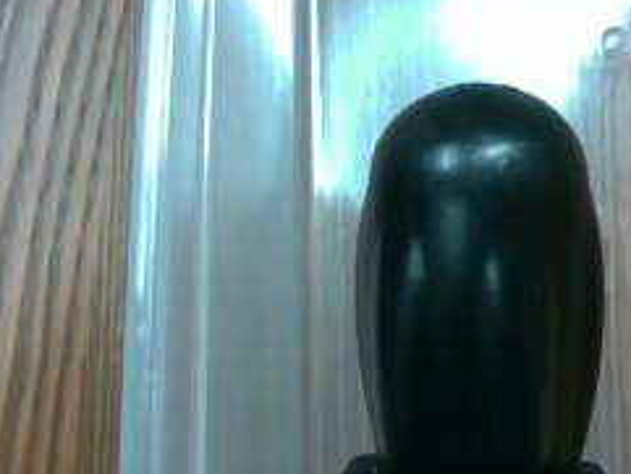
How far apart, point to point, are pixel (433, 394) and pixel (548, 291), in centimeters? around 1.3 cm
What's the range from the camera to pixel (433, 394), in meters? around 0.070 m
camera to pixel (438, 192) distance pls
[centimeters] around 6.5 cm
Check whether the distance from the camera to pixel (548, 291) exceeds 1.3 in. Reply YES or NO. YES
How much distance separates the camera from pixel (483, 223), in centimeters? around 6.5 cm
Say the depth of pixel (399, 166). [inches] around 2.6 in
